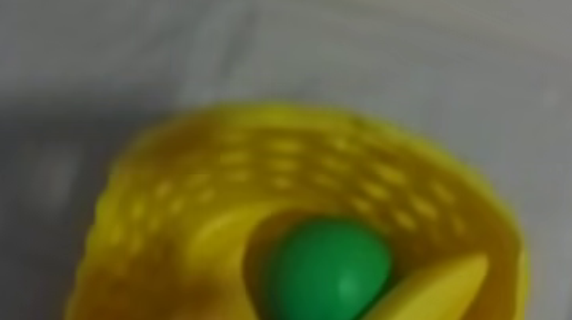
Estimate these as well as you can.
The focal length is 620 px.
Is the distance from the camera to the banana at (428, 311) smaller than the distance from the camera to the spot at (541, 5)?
yes

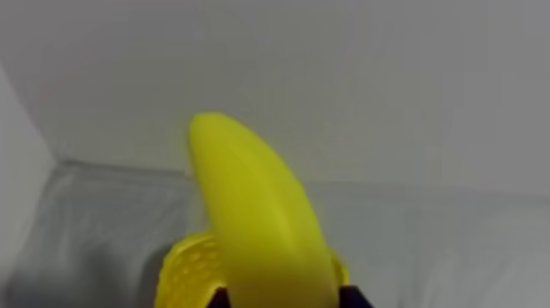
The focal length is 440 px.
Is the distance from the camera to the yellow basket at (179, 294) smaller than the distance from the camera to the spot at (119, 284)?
yes

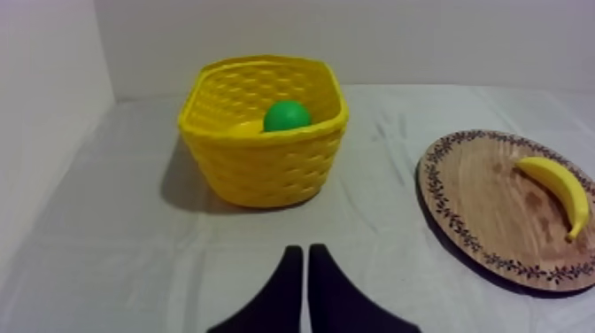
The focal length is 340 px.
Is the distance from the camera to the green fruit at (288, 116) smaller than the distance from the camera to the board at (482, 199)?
no

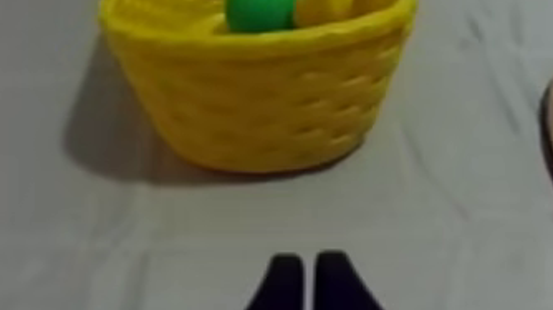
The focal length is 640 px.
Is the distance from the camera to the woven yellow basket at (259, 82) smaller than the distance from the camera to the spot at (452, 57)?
yes

